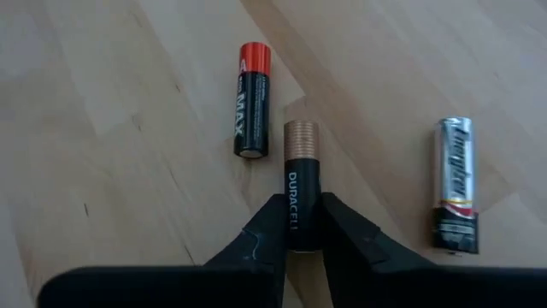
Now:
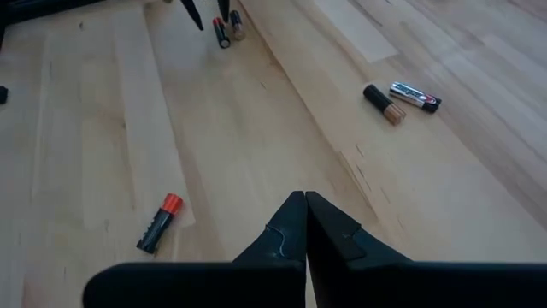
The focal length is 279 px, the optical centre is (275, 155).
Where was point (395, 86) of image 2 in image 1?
out of view
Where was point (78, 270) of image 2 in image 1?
[111, 205]
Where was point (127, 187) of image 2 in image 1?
[153, 52]
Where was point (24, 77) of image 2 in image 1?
out of view
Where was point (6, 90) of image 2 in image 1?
out of view
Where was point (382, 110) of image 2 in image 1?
out of view
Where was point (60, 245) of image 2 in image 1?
[62, 169]
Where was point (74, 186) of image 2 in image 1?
[51, 66]
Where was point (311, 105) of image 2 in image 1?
out of view
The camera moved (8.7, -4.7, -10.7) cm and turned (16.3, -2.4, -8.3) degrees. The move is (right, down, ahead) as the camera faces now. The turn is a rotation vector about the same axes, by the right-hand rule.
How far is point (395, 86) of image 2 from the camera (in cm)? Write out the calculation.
Same point in image 1: out of view, so can't triangulate
Estimated depth: about 28.4 cm
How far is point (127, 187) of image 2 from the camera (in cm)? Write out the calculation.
Same point in image 1: (153, 52)
Lens distortion: small
With the camera's turn undone = (153, 52) rotated by (-16.3, 2.4, 8.3) degrees = (183, 122)
Disparity in y = 122 - 187 = -65 px
Pixels from centre = 122 - 155 = -33 px
Depth = (focal length * move down - pixels from centre * move ahead) / disparity = (279 * (-4.7) - (-33) * (-10.7)) / (-65) = (-1311.3 - 353.1) / (-65) = -1664.4 / (-65) = 25.6 cm
